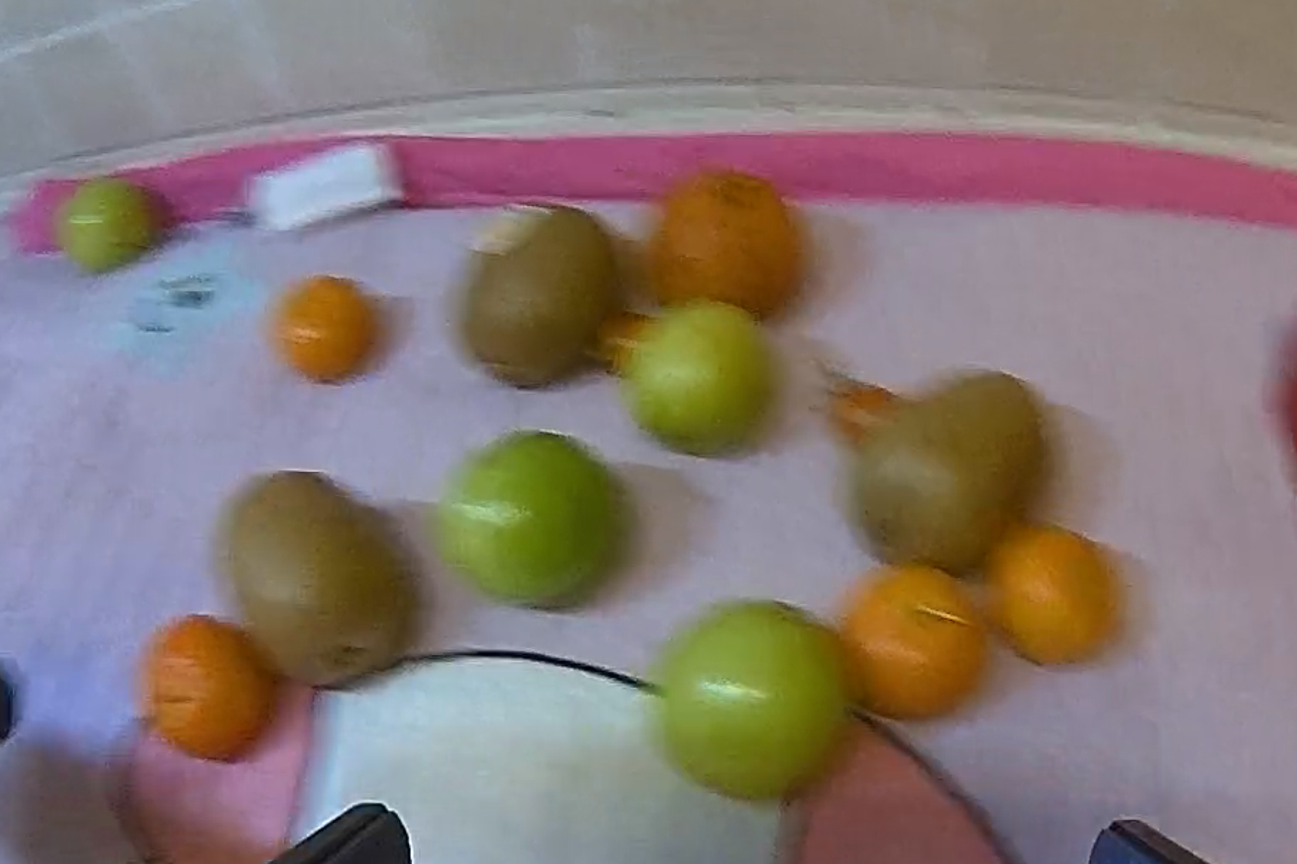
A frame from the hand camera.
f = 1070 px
Before I do anything, I need to know how wide the green apple seen at 753,708 is. In m, please. Number only.
0.048
Camera-to-green apple seen at 753,708 range, in m? Number only.
0.261
How far off is the green apple seen at 753,708 from the kiwi seen at 311,560, in m? Number only.
0.135
